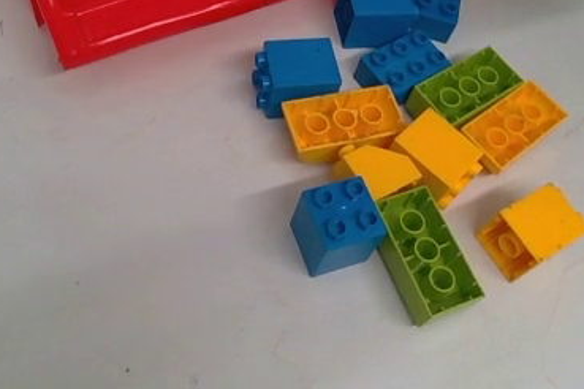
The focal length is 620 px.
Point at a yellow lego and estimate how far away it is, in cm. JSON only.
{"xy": [511, 125], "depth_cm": 35.6}
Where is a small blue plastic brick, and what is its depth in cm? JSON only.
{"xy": [339, 228], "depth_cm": 28.6}
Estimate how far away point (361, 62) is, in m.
0.36
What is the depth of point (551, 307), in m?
0.32
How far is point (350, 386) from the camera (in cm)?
29.0
